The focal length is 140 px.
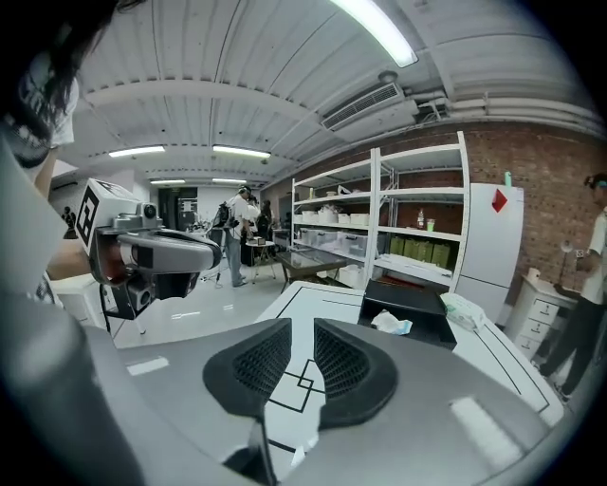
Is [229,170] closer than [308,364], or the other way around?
[308,364]

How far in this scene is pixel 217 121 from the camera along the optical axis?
6.383 ft

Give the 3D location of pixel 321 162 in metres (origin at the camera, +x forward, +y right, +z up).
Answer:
(3.318, 0.464, 2.101)

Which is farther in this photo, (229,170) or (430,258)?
(229,170)

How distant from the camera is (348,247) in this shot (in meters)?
2.036

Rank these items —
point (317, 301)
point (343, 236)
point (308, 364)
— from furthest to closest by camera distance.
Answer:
point (343, 236)
point (317, 301)
point (308, 364)

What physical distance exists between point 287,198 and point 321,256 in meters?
2.734

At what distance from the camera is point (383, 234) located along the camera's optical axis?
2042mm

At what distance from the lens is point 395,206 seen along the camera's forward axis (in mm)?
1965

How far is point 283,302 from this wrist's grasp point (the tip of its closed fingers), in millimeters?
424

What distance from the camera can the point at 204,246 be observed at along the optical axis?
129 mm

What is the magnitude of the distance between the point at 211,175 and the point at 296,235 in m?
4.090

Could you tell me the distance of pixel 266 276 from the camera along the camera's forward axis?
8.755ft

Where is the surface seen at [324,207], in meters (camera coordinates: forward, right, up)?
(2.558, 0.405, 0.702)

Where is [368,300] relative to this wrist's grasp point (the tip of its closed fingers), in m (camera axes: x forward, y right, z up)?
(0.282, 0.202, -0.110)

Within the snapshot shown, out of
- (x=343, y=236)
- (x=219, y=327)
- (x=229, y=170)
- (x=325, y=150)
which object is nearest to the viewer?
(x=219, y=327)

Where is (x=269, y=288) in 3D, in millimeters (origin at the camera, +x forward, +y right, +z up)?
(2238, -533, -688)

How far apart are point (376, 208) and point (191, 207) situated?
627.8 centimetres

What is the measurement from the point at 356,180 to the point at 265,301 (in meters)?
2.641

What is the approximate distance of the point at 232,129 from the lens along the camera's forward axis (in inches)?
89.46

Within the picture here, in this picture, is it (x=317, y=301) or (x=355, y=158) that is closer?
(x=317, y=301)

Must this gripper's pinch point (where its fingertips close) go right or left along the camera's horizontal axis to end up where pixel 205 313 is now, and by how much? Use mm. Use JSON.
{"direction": "left", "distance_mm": 1172}

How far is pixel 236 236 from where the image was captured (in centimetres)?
206.0

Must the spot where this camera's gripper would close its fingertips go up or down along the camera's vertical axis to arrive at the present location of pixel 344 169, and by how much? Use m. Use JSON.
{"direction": "up", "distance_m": 1.227}

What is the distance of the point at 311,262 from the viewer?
1489 millimetres

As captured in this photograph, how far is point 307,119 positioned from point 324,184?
1432mm

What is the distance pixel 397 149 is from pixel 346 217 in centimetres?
146.8
